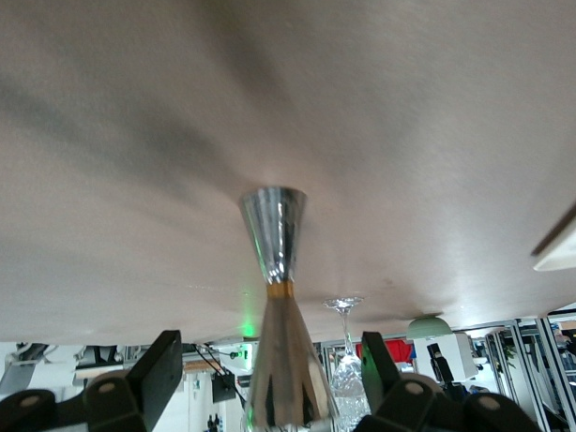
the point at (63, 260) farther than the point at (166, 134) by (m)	0.13
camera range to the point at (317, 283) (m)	0.44
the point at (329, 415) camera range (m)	0.16
